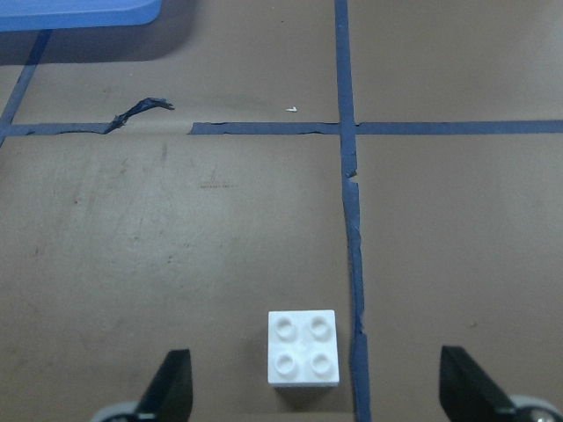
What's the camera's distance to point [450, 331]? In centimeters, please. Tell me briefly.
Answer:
Point [450, 331] lies at roughly 20.8 cm from the camera.
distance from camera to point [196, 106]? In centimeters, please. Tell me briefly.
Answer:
The range from the camera to point [196, 106] is 28.5 cm.
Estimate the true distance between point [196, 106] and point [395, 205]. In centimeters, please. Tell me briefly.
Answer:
Measured point to point, point [196, 106] and point [395, 205] are 15.1 cm apart.
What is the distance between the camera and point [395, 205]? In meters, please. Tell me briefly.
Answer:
In camera coordinates, point [395, 205] has a depth of 0.242 m.
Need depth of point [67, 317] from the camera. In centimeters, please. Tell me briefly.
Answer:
The estimated depth of point [67, 317] from the camera is 22.0 cm.
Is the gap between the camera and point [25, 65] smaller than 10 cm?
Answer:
no
